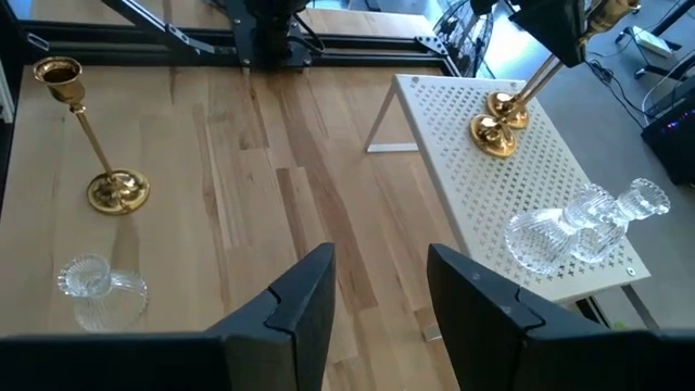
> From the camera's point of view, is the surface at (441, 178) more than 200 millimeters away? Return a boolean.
true
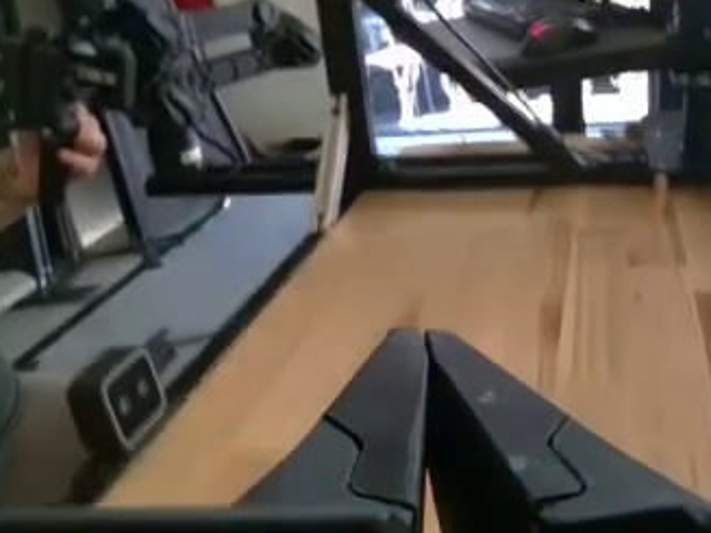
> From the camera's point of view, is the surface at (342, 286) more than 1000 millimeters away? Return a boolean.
false
